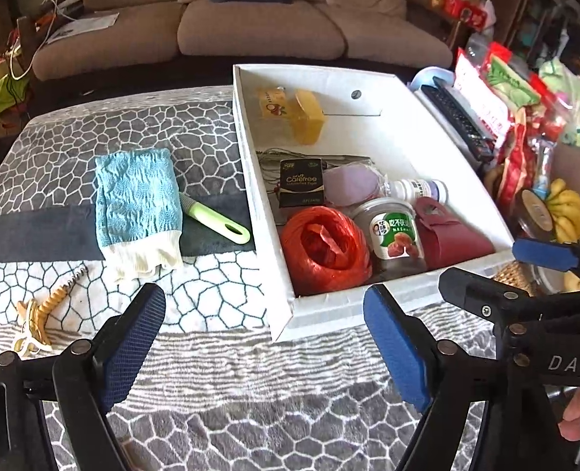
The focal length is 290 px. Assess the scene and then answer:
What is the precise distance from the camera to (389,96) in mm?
504

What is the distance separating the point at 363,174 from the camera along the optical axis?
37.5 centimetres

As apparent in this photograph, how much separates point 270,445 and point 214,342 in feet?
0.413

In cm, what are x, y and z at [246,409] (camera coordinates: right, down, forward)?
(-3.9, 17.6, 25.2)

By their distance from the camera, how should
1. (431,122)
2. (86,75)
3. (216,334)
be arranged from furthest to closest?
(86,75), (431,122), (216,334)

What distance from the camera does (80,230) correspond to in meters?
0.321

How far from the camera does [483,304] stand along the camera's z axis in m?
0.110

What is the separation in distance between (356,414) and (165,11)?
4.486 feet

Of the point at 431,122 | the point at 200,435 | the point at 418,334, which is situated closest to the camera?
the point at 418,334

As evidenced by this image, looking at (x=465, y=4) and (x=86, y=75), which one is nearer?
(x=86, y=75)

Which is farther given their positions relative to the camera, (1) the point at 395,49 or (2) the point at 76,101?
(1) the point at 395,49

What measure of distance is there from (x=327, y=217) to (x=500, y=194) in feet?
1.225

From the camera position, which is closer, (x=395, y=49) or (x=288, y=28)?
(x=288, y=28)

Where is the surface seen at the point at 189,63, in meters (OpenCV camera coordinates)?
(-0.348, -0.603, 0.856)

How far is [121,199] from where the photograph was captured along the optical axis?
34.6cm

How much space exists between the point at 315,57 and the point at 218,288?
0.964m

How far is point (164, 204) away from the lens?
33.4 centimetres

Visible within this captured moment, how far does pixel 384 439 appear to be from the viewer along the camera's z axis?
249mm

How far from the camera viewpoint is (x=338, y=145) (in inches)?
18.76

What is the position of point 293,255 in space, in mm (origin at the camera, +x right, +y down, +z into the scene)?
(3, 17, 251)

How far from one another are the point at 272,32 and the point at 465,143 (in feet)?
2.643

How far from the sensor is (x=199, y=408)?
0.804ft

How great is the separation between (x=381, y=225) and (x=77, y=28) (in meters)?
1.283
